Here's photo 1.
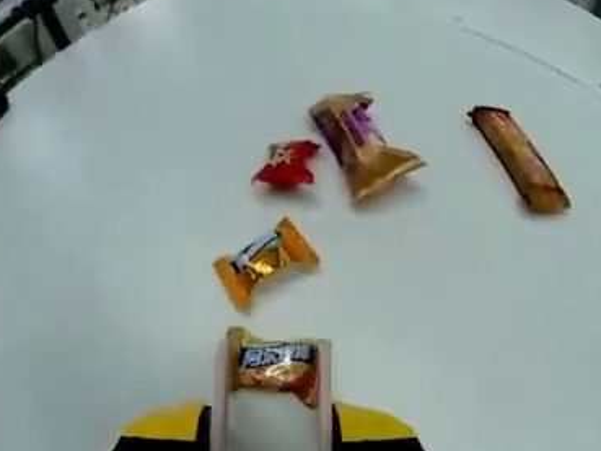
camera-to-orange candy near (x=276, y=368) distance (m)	0.124
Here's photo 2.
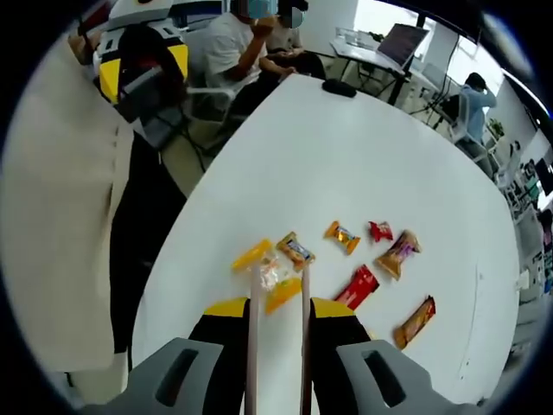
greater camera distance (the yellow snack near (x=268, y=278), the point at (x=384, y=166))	point at (x=384, y=166)
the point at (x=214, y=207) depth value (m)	0.233
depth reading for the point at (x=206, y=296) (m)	0.182
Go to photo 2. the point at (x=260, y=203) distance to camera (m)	0.239
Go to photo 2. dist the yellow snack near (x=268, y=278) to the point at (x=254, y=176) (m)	0.144
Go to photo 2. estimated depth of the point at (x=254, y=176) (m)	0.258
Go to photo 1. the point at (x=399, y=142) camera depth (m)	0.201
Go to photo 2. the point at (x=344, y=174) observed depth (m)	0.272
